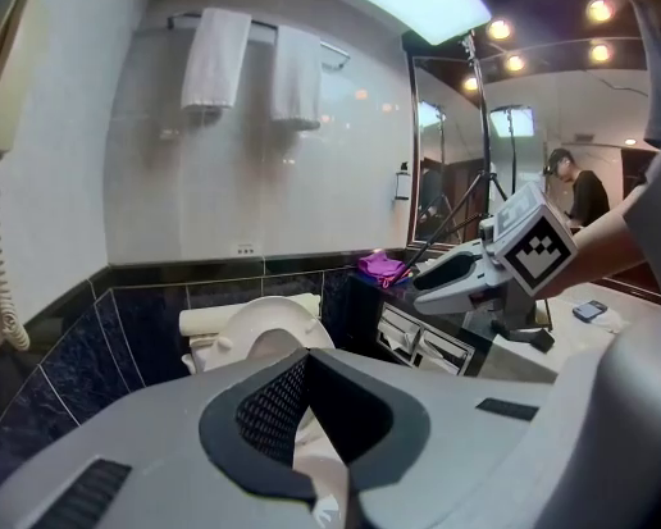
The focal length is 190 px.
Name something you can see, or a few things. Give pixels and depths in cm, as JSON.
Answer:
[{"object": "seat", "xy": [264, 328], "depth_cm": 40.8}]

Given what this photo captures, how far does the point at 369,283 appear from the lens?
2.339ft

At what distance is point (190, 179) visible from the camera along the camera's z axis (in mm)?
406

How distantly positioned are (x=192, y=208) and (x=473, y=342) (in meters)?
0.801

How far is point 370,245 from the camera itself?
2.689ft

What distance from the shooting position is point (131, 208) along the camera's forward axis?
33.7 centimetres

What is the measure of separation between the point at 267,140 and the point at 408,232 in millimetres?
760

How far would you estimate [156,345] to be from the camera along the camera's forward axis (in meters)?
0.451

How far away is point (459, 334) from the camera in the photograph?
0.445 metres

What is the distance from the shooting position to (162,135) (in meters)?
0.328

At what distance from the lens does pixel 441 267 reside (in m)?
0.272

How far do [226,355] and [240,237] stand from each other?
325 millimetres

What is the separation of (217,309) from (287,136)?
0.570 metres

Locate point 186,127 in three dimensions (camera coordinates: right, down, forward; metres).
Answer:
(-0.376, -0.365, 0.357)

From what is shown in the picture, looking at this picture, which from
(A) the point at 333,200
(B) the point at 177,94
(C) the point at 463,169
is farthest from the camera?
(C) the point at 463,169

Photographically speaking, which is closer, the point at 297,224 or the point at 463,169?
the point at 297,224

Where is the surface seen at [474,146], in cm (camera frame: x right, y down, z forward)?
(100.6, -77.3, 104.1)

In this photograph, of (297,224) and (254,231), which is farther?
(297,224)
